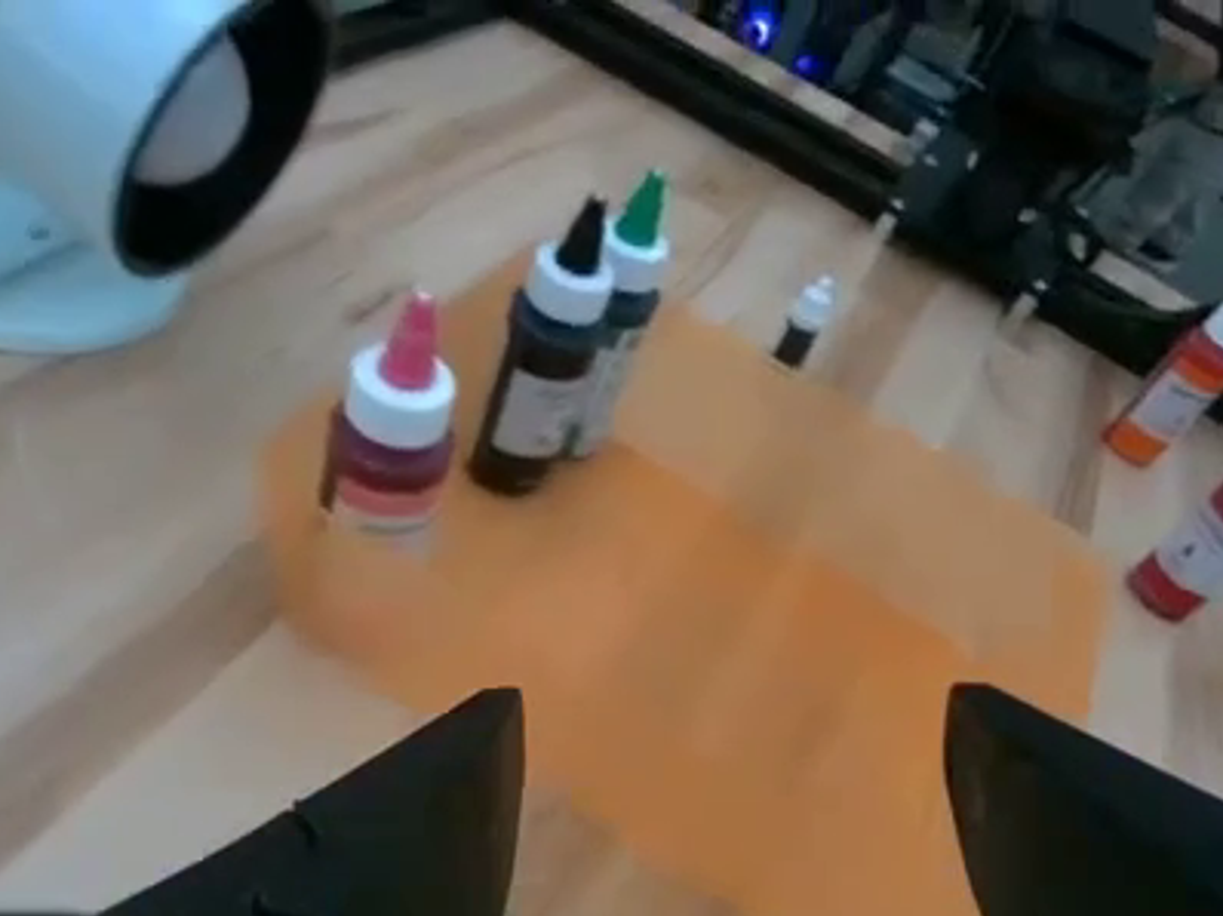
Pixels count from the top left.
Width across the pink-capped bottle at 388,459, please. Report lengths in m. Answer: The real width of the pink-capped bottle at 388,459 is roughly 0.029 m.
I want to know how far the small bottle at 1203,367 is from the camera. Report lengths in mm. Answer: From the viewpoint of this photo, the small bottle at 1203,367 is 541 mm away.
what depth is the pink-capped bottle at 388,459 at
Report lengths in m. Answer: The pink-capped bottle at 388,459 sits 0.264 m from the camera.
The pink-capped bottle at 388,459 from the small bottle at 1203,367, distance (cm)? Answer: As the crow flies, the pink-capped bottle at 388,459 to the small bottle at 1203,367 is 47.0 cm.
